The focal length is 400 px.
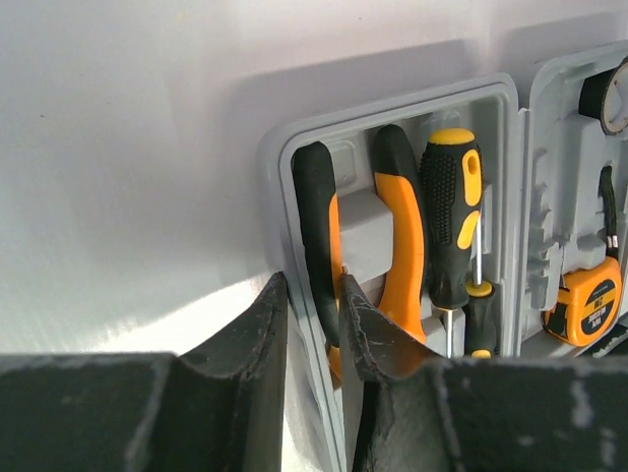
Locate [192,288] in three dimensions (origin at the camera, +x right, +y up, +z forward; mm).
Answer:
(-44, -19, 145)

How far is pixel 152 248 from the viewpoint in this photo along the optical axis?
5.29 inches

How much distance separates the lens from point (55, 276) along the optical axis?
12.3cm

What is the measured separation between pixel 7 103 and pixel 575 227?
27.5 cm

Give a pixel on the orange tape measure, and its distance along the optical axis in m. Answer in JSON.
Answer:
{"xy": [585, 308], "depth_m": 0.267}

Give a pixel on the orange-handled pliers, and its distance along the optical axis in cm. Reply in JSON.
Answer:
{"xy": [402, 245], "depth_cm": 16.1}

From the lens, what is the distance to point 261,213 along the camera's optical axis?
15.0cm

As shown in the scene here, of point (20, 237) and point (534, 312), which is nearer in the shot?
point (20, 237)

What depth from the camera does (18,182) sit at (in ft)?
0.365

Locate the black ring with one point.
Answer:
(618,95)

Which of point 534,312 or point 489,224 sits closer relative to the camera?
point 489,224

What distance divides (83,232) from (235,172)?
0.052 meters

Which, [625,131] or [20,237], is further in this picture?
[625,131]

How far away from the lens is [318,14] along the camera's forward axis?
13.8cm

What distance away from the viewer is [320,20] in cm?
13.9

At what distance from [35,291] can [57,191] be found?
32 millimetres

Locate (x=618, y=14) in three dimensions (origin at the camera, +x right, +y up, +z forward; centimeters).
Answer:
(17.2, 12.5, 21.9)

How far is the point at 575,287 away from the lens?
25.9 centimetres

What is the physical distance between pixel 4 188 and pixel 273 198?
0.076 meters

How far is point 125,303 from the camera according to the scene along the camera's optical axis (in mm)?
135
